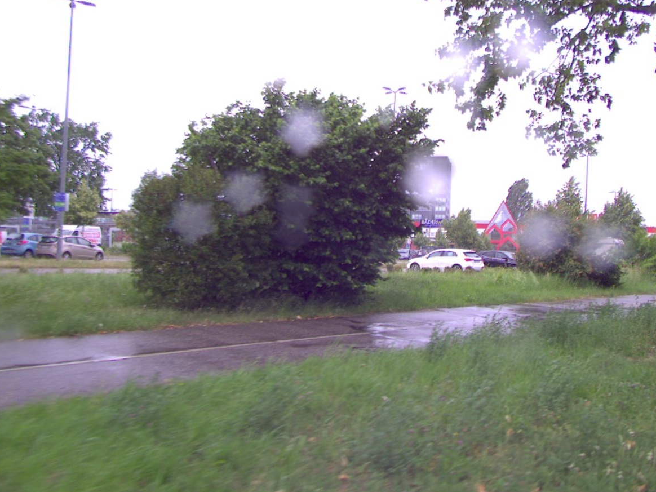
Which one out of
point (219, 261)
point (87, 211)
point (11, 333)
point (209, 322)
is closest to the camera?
point (11, 333)

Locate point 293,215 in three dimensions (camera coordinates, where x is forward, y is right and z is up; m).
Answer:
(12.52, -0.75, 0.64)

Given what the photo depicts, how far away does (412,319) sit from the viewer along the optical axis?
446 inches

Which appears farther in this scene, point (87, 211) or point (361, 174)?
point (87, 211)

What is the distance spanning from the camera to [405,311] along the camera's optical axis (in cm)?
1249

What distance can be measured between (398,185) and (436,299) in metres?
4.21

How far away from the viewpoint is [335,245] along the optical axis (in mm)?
12009

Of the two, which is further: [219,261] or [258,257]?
[258,257]

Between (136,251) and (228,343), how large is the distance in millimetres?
4049

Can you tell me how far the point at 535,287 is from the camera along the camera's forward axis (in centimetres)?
1922

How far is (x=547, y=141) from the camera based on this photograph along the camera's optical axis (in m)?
12.8

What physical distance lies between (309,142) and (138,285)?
4.42 m

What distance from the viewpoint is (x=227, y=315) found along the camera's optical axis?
10736mm

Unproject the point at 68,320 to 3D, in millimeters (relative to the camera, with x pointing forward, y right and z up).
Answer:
(8480, -3883, -1084)

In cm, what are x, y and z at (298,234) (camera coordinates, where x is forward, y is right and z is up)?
(1335, -70, 27)

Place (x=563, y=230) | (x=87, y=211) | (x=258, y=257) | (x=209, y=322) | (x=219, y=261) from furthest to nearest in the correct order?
1. (x=87, y=211)
2. (x=563, y=230)
3. (x=258, y=257)
4. (x=219, y=261)
5. (x=209, y=322)

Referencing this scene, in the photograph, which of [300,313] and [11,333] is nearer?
[11,333]

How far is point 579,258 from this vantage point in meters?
21.7

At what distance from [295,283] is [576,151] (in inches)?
275

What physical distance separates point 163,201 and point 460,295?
975 centimetres

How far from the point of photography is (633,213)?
4002 cm

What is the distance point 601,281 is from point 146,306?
60.2ft

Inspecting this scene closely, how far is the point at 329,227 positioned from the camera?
11.8 metres
